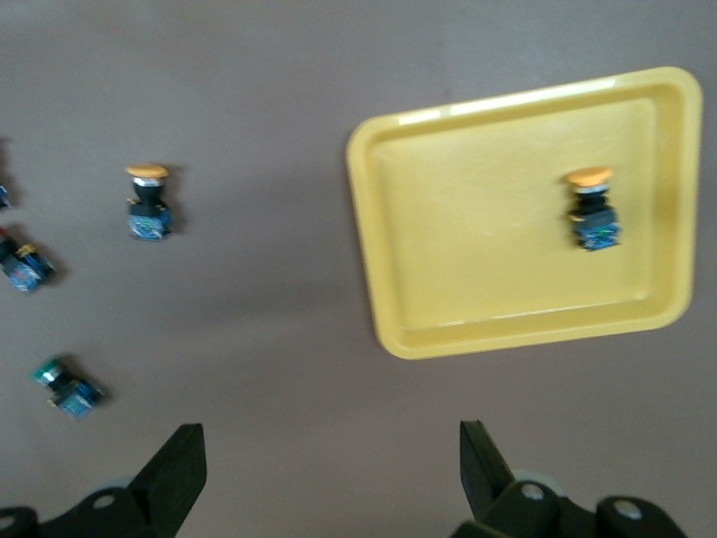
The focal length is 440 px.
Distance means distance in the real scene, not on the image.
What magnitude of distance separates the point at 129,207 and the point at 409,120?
0.304 metres

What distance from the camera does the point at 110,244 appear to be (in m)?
0.499

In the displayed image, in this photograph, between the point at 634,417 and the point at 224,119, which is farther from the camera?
the point at 634,417

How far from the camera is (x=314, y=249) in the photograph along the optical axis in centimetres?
48.7

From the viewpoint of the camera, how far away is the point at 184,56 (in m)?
0.435

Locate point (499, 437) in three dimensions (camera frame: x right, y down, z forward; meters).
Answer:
(0.175, 0.211, 0.546)

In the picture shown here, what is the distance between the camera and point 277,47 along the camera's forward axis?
42.8cm

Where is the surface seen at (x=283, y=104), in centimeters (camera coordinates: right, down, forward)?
(-7.9, -17.0, 44.4)

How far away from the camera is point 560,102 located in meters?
0.415

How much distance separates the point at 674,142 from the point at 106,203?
0.599 metres

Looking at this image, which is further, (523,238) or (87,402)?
(87,402)

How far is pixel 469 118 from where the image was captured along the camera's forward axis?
42.3 cm

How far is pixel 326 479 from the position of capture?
581 mm

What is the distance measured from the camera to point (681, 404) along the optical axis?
519mm

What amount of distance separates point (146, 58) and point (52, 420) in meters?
0.480

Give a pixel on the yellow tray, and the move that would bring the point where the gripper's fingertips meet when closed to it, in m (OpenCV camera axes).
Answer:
(448, 202), offset (0.104, -0.133, 0.300)

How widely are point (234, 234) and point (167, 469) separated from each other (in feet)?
1.281

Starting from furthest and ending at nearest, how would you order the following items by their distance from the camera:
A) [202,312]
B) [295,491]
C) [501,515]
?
1. [295,491]
2. [202,312]
3. [501,515]

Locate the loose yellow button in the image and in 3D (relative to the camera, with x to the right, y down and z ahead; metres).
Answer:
(147, 204), at (-0.226, -0.070, 0.456)
